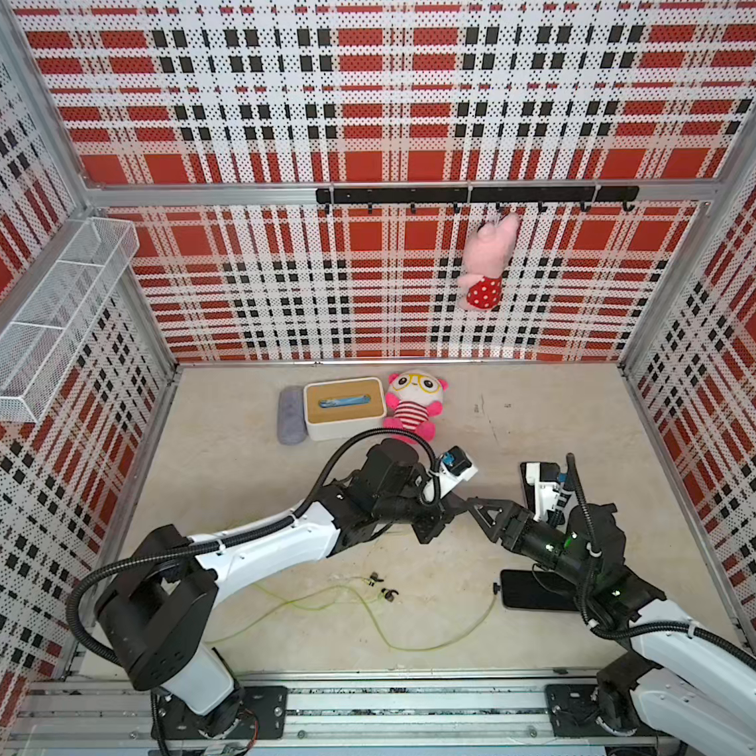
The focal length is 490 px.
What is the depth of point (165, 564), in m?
0.495
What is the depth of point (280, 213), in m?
0.966
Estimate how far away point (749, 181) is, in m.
0.875
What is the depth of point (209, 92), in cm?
79.5
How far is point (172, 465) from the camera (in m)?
1.063
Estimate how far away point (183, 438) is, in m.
1.102
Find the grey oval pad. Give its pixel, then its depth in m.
(292, 429), 1.073 m
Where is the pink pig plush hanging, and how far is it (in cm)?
(481, 287), 99.4 cm
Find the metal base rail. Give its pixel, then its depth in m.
(398, 729), 0.744 m
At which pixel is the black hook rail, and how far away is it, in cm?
(500, 196), 89.0 cm
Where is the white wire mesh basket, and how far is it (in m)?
(15, 380), 0.696 m
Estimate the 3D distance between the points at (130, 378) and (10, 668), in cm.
59.7
